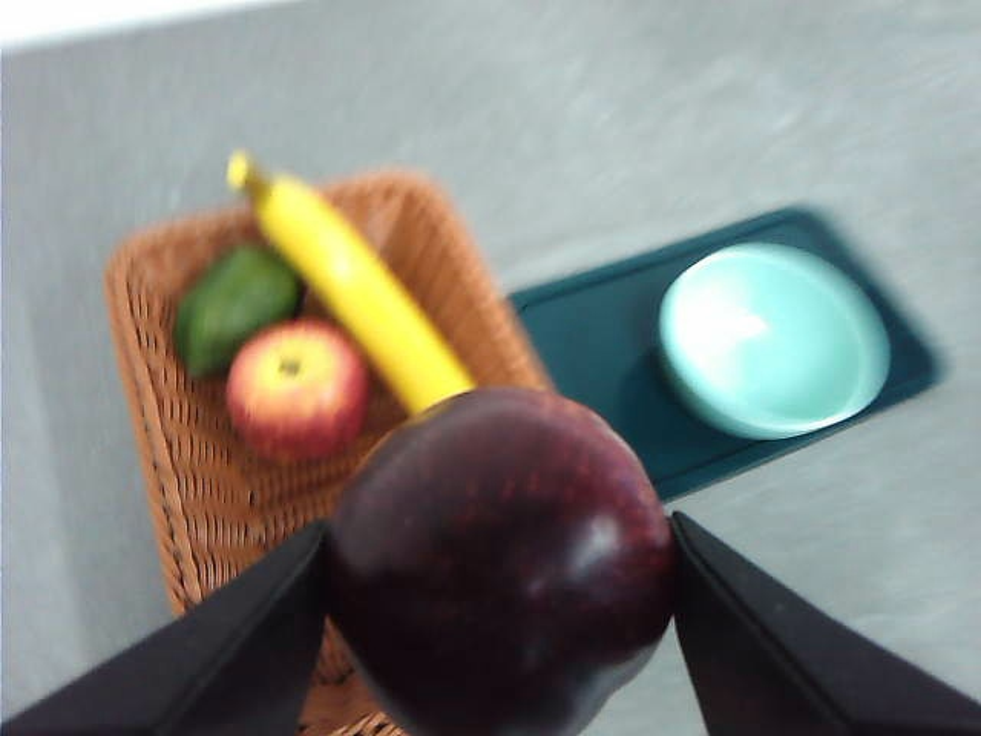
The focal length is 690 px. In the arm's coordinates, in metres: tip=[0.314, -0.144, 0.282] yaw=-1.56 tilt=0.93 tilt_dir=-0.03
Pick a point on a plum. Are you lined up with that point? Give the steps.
Plum: pixel (505, 560)
Going straight down, the gripper lands at: (507, 536)
Error right in the image ≈ -0.002 m
Error up in the image ≈ -0.012 m
Image right, in the arm's axes = (cos(yaw), sin(yaw)) = (cos(-1.56), sin(-1.56)) = (0.011, -1.000)
Image up, in the arm's axes = (-sin(yaw), cos(yaw)) = (1.000, 0.011)
Move = error right · image right + error up · image up = -0.002 · (0.011, -1.000) + (-0.012) · (1.000, 0.011) = (-0.012, 0.002) m
New position = tip + move = (0.314, -0.144) + (-0.012, 0.002) = (0.302, -0.142) m
Length of the move = √((-0.012)² + 0.002²) = 0.012 m
Lined up (within 0.02 m)? 0.012 < 0.02, so yes
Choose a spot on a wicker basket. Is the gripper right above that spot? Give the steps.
Wicker basket: pixel (155, 462)
Going straight down, the gripper lands at: (507, 536)
Error right in the image ≈ -0.154 m
Error up in the image ≈ 0.101 m
Image right, in the arm's axes = (cos(yaw), sin(yaw)) = (cos(-1.56), sin(-1.56)) = (0.011, -1.000)
Image up, in the arm's axes = (-sin(yaw), cos(yaw)) = (1.000, 0.011)
Move = error right · image right + error up · image up = -0.154 · (0.011, -1.000) + 0.101 · (1.000, 0.011) = (0.099, 0.155) m
New position = tip + move = (0.314, -0.144) + (0.099, 0.155) = (0.413, 0.011) m
Length of the move = √(0.099² + 0.155²) = 0.184 m
Lined up (within 0.02 m)? 0.184 ≥ 0.02, so no
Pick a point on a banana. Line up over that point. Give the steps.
Banana: pixel (360, 293)
Going straight down, the gripper lands at: (507, 536)
Error right in the image ≈ -0.068 m
Error up in the image ≈ 0.201 m
Image right, in the arm's axes = (cos(yaw), sin(yaw)) = (cos(-1.56), sin(-1.56)) = (0.011, -1.000)
Image up, in the arm's axes = (-sin(yaw), cos(yaw)) = (1.000, 0.011)
Move = error right · image right + error up · image up = -0.068 · (0.011, -1.000) + 0.201 · (1.000, 0.011) = (0.200, 0.070) m
New position = tip + move = (0.314, -0.144) + (0.200, 0.070) = (0.514, -0.074) m
Length of the move = √(0.200² + 0.070²) = 0.212 m
Lined up already (within 0.02 m)? 0.212 ≥ 0.02, so no
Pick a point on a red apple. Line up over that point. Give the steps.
Red apple: pixel (295, 388)
Going straight down, the gripper lands at: (507, 536)
Error right in the image ≈ -0.091 m
Error up in the image ≈ 0.132 m
Image right, in the arm's axes = (cos(yaw), sin(yaw)) = (cos(-1.56), sin(-1.56)) = (0.011, -1.000)
Image up, in the arm's axes = (-sin(yaw), cos(yaw)) = (1.000, 0.011)
Move = error right · image right + error up · image up = -0.091 · (0.011, -1.000) + 0.132 · (1.000, 0.011) = (0.131, 0.092) m
New position = tip + move = (0.314, -0.144) + (0.131, 0.092) = (0.445, -0.052) m
Length of the move = √(0.131² + 0.092²) = 0.160 m
Lined up already (within 0.02 m)? 0.160 ≥ 0.02, so no
